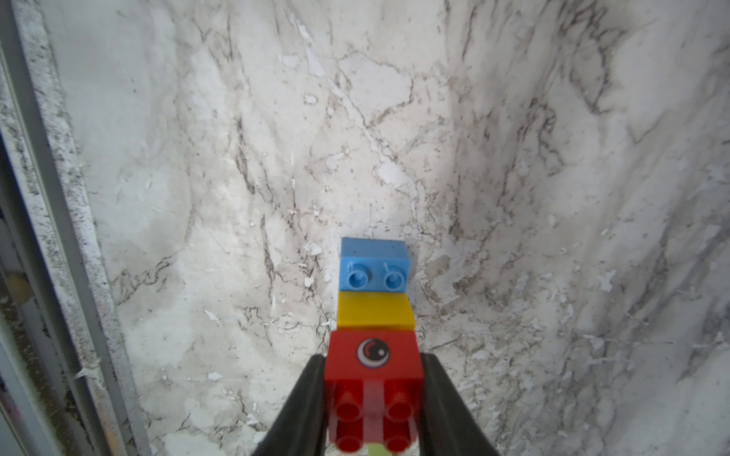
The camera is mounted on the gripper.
[request] Could you check if the red brick @ (373, 399) is closer to the camera than 5 centimeters?
[1] Yes
[2] No
[reply] 2
[request] How distant is the marble table @ (236, 158) from the red brick @ (373, 399)?
[1] 7.1 centimeters
[2] 10.2 centimeters
[reply] 2
[request] Guess how far the spot at (533, 252) is from the lens.
[1] 14.1 centimeters
[2] 8.2 centimeters
[reply] 1
[request] Depth to the marble table @ (236, 158), please.
[1] 17.6 centimeters
[2] 27.5 centimeters
[3] 11.2 centimeters
[reply] 3
[request] which one is more distant the spot at (476, 324) or the spot at (89, 45)
[1] the spot at (89, 45)
[2] the spot at (476, 324)
[reply] 2
[request] Work out how far the spot at (634, 21) is from the camera's viewpoint.
[1] 10.5 centimeters
[2] 6.1 centimeters
[reply] 1
